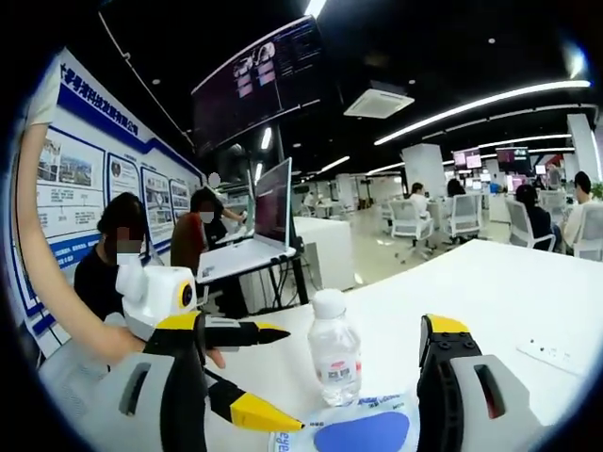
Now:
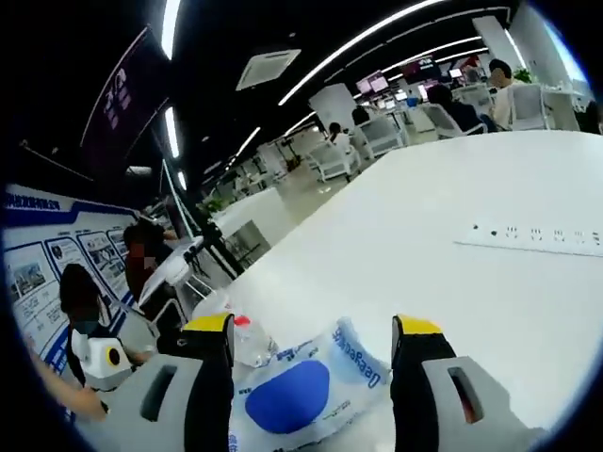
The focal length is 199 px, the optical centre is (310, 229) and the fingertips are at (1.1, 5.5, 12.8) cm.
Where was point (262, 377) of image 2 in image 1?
[338, 415]
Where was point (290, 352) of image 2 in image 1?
[374, 400]
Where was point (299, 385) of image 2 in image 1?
[379, 431]
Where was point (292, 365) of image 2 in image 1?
[375, 413]
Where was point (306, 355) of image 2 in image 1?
[390, 407]
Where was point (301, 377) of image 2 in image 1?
[381, 426]
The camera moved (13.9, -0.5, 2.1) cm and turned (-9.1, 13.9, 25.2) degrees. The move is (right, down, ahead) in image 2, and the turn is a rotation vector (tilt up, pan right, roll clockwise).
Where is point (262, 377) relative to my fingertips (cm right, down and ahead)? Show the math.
In image 1: (338, 415)
Lens distortion: too large to triangulate
Depth by eye ≈ 19.0 cm
Right of the camera ≈ -5.9 cm
Down from the camera ≈ 18.2 cm
Offset = (right, down, depth) − fingertips = (-5.9, 18.2, 19.0) − (1.1, 5.5, 12.8) = (-7.0, 12.7, 6.2) cm
If I closed now, would that point be between the fingertips? no
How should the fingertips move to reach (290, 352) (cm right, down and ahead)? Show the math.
In image 1: (374, 400)
Lens distortion: too large to triangulate
Depth by eye ≈ 21.2 cm
Right of the camera ≈ -2.5 cm
Down from the camera ≈ 15.3 cm
Offset = (right, down, depth) − fingertips = (-2.5, 15.3, 21.2) − (1.1, 5.5, 12.8) = (-3.6, 9.8, 8.4) cm
If I closed now, would that point be between the fingertips? no
